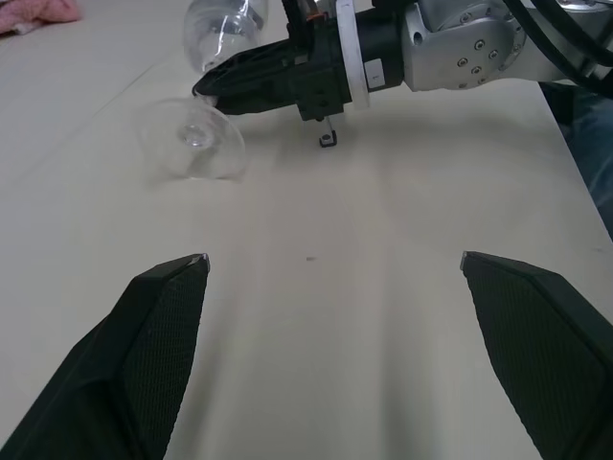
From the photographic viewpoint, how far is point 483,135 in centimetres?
29.5

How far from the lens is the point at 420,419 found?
15.4 cm

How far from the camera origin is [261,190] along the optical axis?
260 millimetres

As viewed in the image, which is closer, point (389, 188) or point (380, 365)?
point (380, 365)

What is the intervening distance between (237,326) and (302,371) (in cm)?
4.0

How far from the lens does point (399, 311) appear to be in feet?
0.618

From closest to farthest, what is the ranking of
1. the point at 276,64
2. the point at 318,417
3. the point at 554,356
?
the point at 554,356 < the point at 318,417 < the point at 276,64

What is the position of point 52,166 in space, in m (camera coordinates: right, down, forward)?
(-0.200, -0.050, 0.291)

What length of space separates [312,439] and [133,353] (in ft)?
0.372

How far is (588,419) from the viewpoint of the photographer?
6.0cm

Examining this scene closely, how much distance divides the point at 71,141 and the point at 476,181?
0.322 meters

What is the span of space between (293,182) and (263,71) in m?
0.074

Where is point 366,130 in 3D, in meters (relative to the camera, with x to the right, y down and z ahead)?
(0.046, -0.079, 0.301)

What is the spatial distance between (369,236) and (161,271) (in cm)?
15.8

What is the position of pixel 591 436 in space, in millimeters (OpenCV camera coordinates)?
(45, 33, 60)

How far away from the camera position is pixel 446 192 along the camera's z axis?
0.817ft

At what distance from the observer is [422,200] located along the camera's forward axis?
0.801 feet

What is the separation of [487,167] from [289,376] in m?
0.200

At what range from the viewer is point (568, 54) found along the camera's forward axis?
0.693ft

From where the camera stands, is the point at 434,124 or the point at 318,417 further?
the point at 434,124

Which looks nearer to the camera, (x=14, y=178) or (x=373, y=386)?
(x=373, y=386)

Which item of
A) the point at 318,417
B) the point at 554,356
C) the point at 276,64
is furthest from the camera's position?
the point at 276,64

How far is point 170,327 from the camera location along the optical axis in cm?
7.6
